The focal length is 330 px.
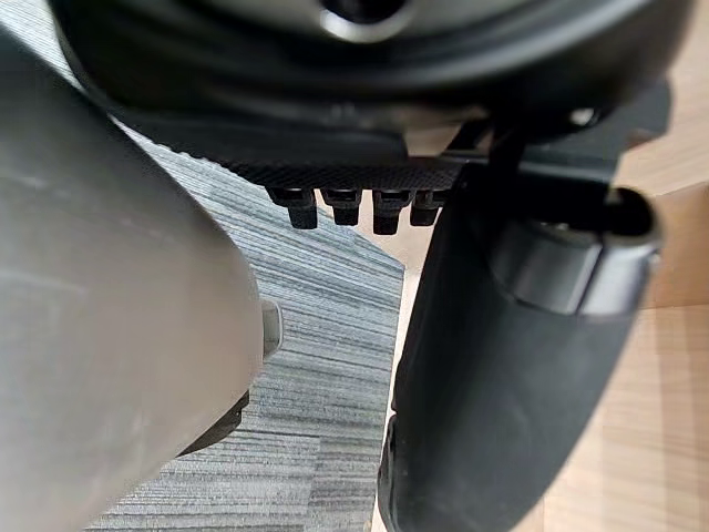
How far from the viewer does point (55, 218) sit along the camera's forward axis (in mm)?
57

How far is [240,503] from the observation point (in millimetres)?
433

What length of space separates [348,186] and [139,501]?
485 millimetres

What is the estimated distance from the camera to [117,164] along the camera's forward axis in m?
0.07

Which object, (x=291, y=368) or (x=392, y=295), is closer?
(x=291, y=368)

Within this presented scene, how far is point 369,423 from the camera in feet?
1.79

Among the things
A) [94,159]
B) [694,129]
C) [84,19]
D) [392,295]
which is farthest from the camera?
[392,295]

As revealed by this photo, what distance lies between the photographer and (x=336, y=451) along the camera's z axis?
0.51 m

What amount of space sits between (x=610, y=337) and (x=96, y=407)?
0.299ft

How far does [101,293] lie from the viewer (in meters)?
0.06

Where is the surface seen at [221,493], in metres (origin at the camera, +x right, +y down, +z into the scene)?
(-0.190, 0.272, 0.423)

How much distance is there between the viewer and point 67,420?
61 mm

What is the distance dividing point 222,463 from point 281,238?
1.058 ft

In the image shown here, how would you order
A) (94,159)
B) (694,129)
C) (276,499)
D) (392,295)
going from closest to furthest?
(94,159)
(694,129)
(276,499)
(392,295)

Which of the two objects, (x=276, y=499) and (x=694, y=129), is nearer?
(x=694, y=129)

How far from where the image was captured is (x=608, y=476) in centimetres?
49.5

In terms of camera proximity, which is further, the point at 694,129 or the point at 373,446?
the point at 373,446

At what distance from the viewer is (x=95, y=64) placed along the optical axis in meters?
0.04

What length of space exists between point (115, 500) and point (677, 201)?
433mm

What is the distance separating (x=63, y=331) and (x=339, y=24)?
0.07m

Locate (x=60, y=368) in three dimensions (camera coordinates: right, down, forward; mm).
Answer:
(-55, 15, 58)

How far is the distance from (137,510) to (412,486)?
47.9 cm

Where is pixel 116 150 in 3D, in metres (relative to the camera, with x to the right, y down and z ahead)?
(-0.051, -0.027, 0.067)
